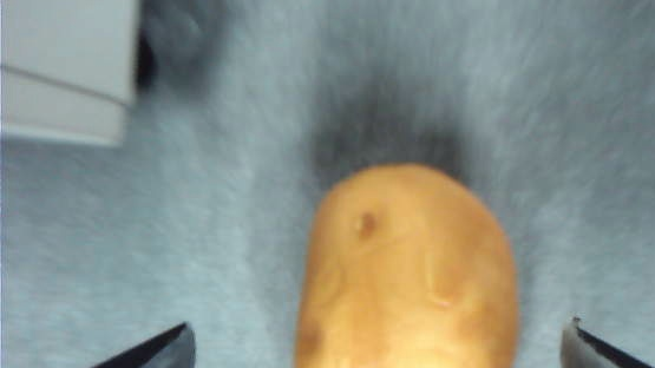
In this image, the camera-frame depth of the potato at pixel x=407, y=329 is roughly 12.6 centimetres.
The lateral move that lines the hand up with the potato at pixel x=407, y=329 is 0.5 centimetres right.
